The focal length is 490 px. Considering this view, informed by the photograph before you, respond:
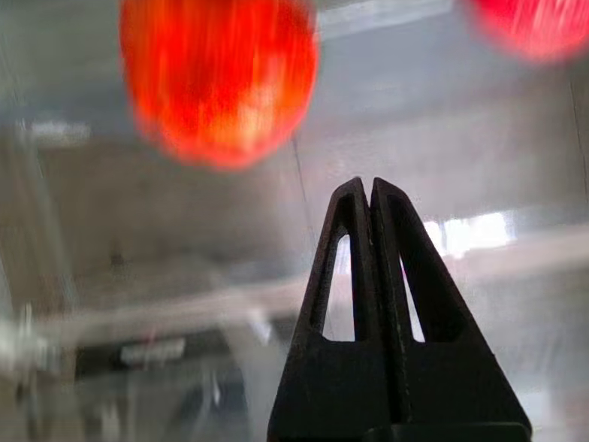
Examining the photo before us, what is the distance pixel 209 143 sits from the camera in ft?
0.65

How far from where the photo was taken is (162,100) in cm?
19.4

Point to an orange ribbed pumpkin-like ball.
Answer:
[218, 65]

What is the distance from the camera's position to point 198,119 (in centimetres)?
19.3

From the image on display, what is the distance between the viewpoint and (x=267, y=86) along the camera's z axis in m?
0.19

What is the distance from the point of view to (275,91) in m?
0.19

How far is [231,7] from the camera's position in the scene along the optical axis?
0.18 metres

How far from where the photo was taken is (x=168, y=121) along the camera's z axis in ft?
0.64
